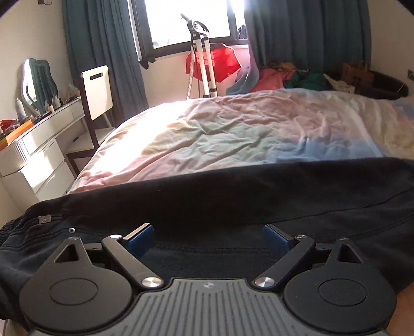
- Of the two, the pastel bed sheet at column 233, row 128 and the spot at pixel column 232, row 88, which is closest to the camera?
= pastel bed sheet at column 233, row 128
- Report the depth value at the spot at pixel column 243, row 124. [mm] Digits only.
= 534
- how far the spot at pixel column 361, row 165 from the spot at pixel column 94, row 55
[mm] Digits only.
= 2155
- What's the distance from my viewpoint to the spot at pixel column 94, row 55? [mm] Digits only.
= 1354
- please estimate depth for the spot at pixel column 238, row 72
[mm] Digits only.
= 1362
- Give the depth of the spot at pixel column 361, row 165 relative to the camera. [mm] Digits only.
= 267
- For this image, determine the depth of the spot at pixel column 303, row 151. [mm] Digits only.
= 406
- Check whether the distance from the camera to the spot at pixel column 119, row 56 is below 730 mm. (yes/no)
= No
